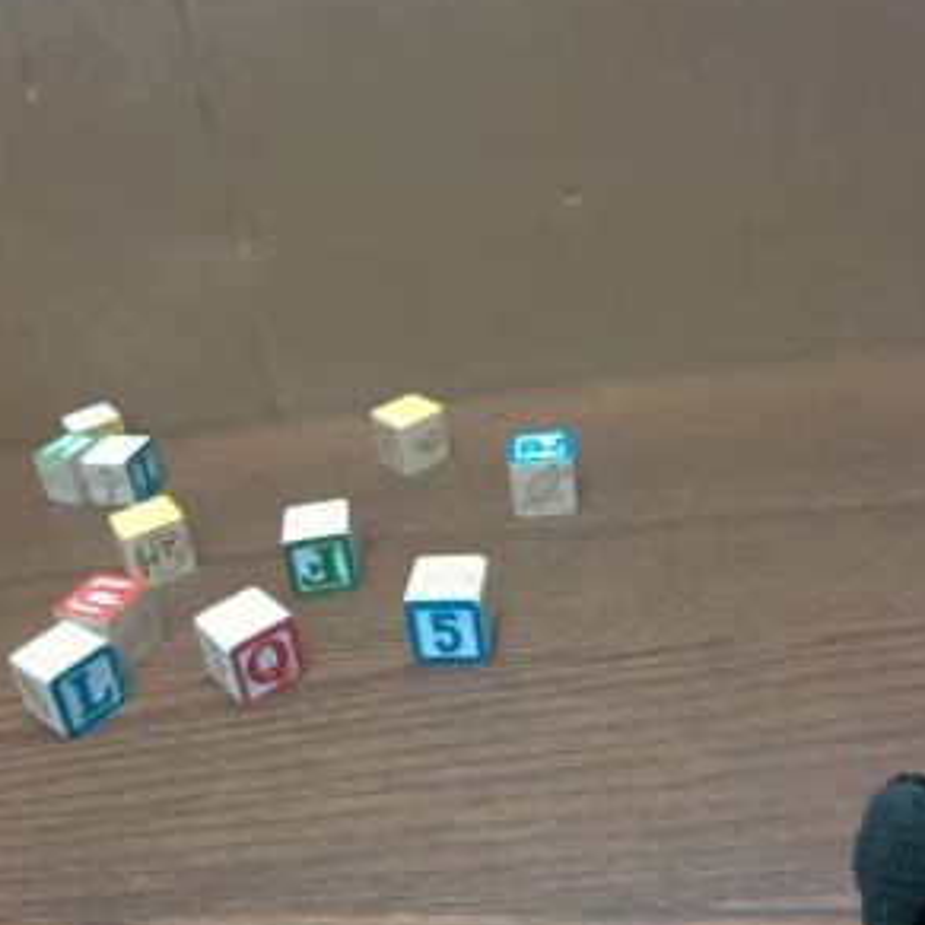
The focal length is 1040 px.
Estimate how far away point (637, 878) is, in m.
0.300
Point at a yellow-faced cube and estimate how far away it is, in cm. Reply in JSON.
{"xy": [147, 526], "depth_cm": 48.8}
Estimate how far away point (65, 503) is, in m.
0.600
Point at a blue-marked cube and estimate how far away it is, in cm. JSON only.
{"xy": [452, 611], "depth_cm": 39.4}
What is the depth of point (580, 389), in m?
0.612
